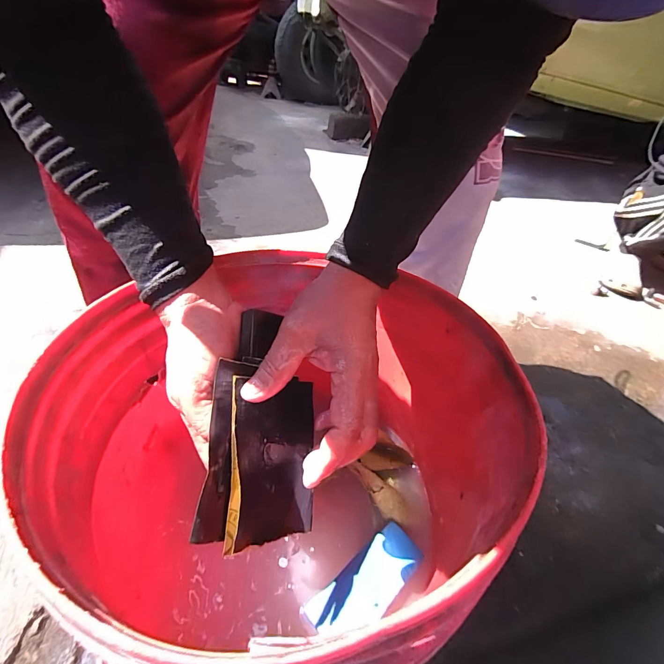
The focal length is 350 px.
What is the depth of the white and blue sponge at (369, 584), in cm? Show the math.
Edges: (318, 632), (412, 540)
True size ≈ 11.0 cm
Size in pixels = sqrt((412 - 318)^2 + (632 - 540)^2) = 132 px
Depth = focal length * true size / size in pixels = 350 * 11.0 / 132 = 29.2 cm
